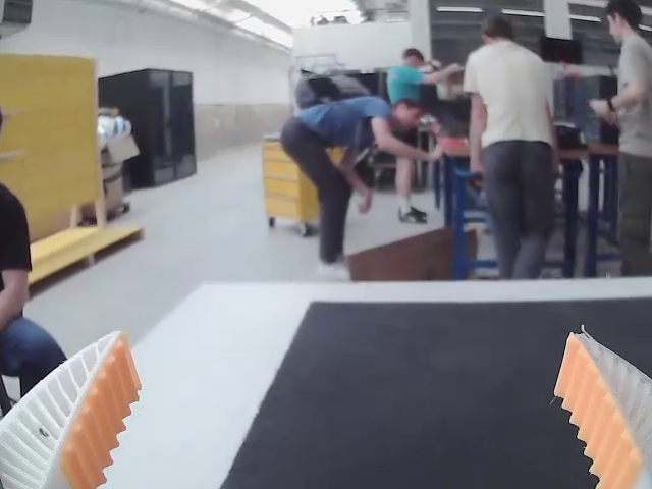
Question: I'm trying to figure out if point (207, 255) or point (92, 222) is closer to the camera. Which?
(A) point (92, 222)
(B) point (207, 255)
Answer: (B)

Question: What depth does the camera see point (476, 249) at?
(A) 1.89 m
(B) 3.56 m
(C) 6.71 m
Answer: (B)

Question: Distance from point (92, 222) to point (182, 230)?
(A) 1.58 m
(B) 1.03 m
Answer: (B)

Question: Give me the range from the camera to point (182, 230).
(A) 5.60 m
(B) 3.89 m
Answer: (A)

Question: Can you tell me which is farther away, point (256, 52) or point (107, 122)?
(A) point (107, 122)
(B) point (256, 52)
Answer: (B)

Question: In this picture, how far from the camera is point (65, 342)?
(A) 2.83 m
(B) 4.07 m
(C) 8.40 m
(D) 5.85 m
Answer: (A)

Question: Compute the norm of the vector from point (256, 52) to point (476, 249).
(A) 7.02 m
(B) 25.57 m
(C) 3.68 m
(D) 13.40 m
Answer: (A)

